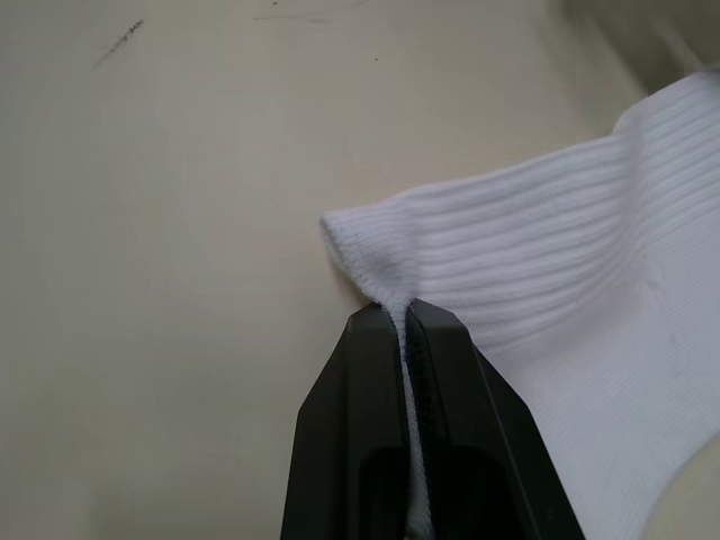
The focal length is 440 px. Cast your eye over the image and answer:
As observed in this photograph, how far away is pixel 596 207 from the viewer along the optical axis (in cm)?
11.6

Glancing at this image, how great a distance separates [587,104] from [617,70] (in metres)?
0.02

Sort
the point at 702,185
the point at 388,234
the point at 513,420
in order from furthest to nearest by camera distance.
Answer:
the point at 702,185 → the point at 388,234 → the point at 513,420

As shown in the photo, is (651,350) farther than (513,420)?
Yes

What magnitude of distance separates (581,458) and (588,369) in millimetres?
21

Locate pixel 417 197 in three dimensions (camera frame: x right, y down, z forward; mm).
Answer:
(14, -16, 103)

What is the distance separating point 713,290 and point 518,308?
0.07m

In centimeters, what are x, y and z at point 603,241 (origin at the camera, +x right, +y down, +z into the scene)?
(6.3, -0.7, 11.3)

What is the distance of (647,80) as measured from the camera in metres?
0.15

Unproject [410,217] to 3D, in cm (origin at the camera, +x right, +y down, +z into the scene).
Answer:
(1.1, -1.1, 10.1)

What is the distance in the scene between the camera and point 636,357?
111 mm

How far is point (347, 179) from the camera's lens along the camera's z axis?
0.11 meters

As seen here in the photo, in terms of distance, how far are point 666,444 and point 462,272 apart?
0.218ft

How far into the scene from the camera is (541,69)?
0.14 meters

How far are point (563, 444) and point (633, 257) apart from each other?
5.6 centimetres

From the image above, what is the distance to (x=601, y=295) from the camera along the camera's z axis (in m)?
0.11

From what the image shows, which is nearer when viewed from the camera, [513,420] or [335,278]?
[513,420]

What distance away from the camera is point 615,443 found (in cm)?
10.2

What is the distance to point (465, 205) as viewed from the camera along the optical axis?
0.10 metres

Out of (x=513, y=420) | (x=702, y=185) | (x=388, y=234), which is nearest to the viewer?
(x=513, y=420)

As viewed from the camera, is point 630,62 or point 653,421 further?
point 630,62

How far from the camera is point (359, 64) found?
0.426 feet

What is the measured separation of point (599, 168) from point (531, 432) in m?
0.09
